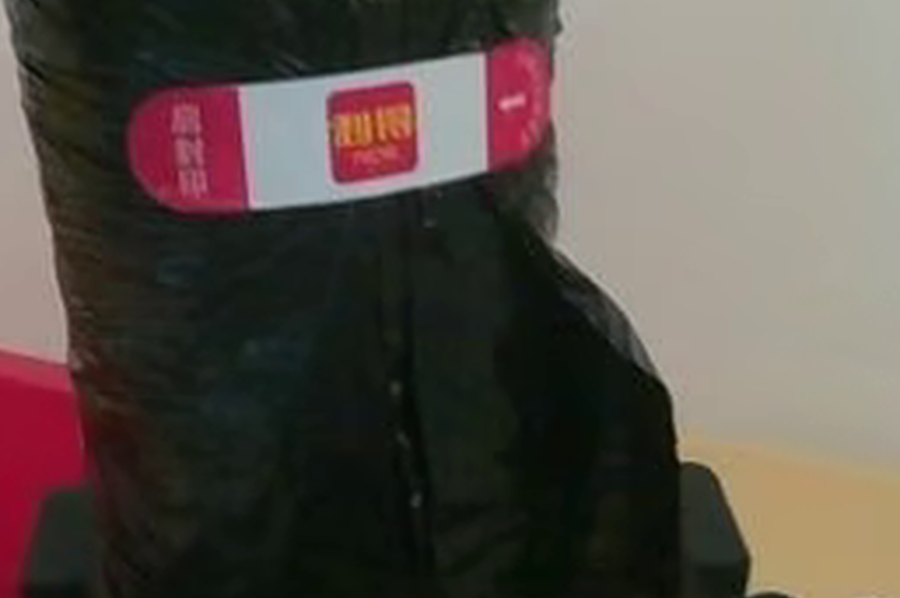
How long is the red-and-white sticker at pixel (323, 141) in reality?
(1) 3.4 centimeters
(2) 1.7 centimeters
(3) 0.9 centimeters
1
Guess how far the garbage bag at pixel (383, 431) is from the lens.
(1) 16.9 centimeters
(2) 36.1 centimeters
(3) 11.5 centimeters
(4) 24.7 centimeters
3
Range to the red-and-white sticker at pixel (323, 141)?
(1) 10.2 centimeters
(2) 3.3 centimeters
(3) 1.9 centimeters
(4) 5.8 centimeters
1
